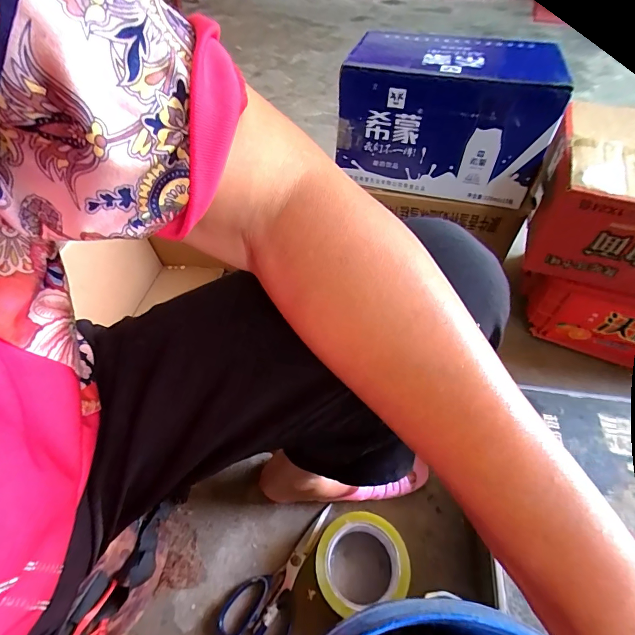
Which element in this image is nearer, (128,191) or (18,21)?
(18,21)

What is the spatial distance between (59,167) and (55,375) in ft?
0.374

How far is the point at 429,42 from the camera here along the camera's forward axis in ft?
1.834

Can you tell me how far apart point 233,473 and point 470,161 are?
0.586 m

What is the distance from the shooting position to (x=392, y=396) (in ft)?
0.483

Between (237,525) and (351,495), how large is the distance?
0.166 metres

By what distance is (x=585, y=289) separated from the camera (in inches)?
21.33

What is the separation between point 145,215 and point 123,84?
1.71 inches

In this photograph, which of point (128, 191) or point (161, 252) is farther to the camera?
point (161, 252)

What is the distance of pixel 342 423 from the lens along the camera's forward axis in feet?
0.767

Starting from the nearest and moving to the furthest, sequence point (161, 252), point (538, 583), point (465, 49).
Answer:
point (538, 583) → point (465, 49) → point (161, 252)

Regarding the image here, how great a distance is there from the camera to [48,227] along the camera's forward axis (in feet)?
0.473

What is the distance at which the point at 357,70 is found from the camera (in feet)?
1.718

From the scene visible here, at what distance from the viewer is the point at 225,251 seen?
0.185m

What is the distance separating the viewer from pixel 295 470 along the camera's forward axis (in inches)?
17.43

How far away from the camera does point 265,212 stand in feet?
0.527

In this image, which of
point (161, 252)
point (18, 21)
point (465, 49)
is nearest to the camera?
point (18, 21)

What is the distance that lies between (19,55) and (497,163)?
1.906 feet

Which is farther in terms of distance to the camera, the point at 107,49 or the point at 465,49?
the point at 465,49

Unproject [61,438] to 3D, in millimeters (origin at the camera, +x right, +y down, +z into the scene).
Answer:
(-136, 64, 192)

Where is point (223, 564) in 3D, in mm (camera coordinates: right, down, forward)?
(-122, 323, 475)

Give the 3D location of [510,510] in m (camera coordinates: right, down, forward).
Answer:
(0.068, 0.068, 0.129)

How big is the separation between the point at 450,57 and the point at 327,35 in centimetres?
129.4
